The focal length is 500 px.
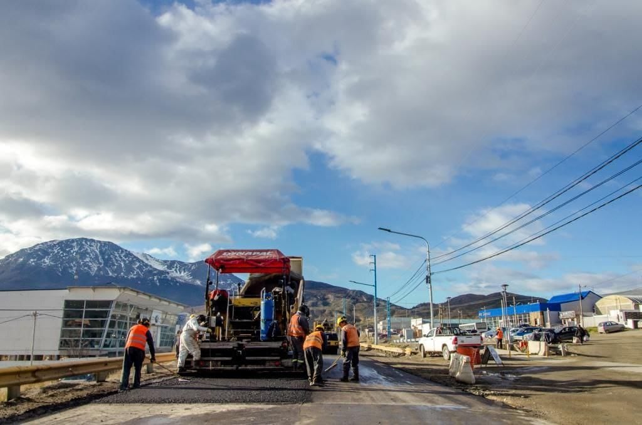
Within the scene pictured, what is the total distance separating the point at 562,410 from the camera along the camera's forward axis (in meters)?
8.55

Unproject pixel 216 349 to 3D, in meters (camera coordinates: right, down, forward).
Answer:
(-2.53, 3.32, 11.99)

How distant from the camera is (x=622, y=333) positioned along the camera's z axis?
4369 cm

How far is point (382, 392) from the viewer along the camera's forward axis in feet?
32.6

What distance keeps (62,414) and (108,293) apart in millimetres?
28834

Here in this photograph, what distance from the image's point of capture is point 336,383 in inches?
447

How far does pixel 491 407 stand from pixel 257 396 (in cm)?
410

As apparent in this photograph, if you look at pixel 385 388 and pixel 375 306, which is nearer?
pixel 385 388

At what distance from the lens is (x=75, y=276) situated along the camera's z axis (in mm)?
60812

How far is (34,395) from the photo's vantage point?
921 centimetres

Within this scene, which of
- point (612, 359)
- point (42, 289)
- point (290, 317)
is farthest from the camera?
point (42, 289)

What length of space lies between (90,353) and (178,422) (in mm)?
31855

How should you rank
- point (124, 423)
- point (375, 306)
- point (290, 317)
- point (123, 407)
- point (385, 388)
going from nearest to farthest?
point (124, 423), point (123, 407), point (385, 388), point (290, 317), point (375, 306)

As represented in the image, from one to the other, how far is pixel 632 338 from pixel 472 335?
22520 mm

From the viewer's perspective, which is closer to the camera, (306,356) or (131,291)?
(306,356)

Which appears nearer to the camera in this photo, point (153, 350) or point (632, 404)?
point (632, 404)

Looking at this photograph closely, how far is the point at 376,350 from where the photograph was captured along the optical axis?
38562mm

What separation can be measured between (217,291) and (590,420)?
29.6 feet

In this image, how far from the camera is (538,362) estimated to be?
19875 mm

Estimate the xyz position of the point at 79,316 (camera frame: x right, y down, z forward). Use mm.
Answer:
(-16981, 7309, 34875)

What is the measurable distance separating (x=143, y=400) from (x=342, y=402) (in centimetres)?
339

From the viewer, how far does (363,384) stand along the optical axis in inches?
445

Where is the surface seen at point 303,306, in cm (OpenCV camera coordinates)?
(-46, 250, 1309)
